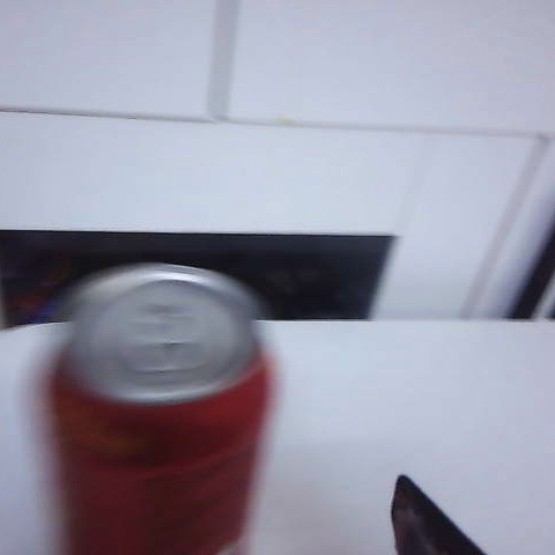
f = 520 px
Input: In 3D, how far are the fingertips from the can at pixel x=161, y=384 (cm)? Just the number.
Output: 3.5
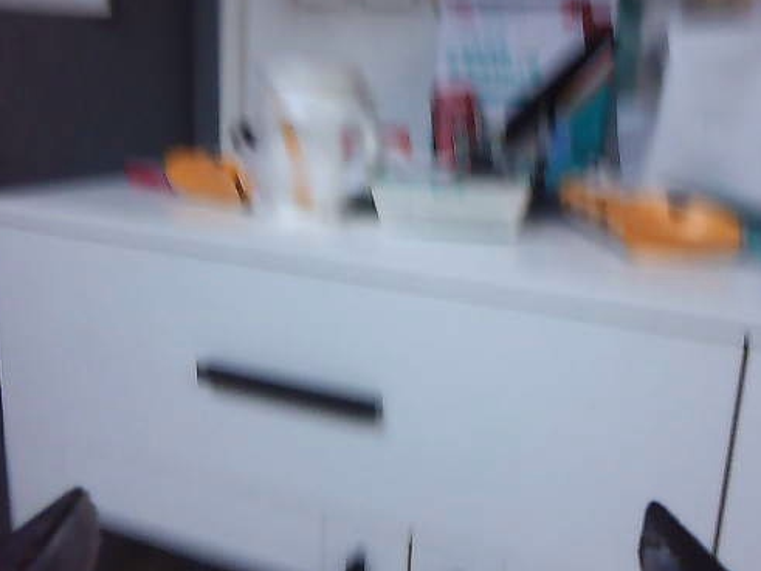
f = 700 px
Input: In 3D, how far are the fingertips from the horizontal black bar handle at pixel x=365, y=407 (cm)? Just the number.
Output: 40.7
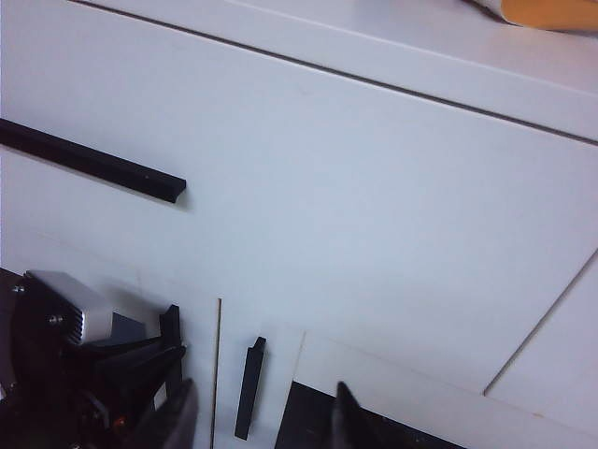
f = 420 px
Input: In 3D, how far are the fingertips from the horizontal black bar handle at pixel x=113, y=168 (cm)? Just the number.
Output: 21.1
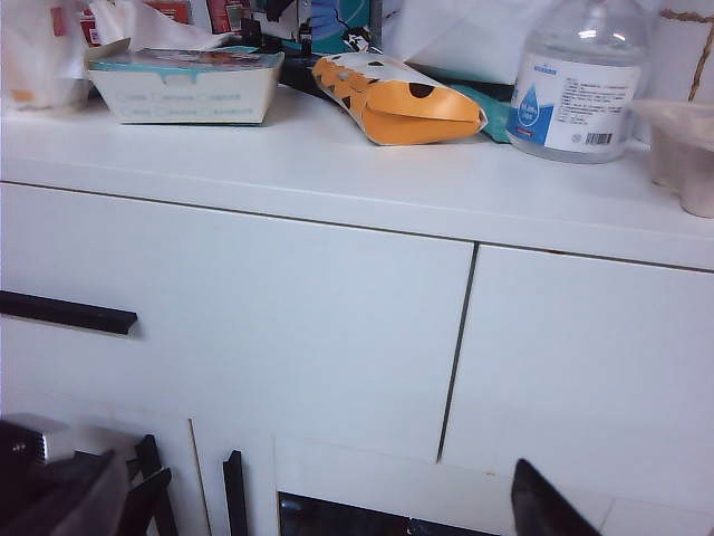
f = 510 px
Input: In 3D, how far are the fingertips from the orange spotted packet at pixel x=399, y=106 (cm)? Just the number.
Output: 29.9
